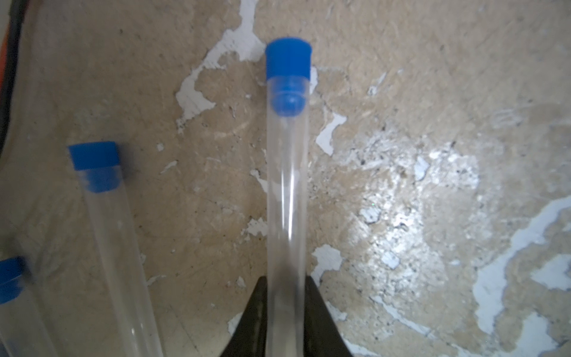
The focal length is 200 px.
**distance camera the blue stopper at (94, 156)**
9 centimeters

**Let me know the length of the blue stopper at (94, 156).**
2 centimeters

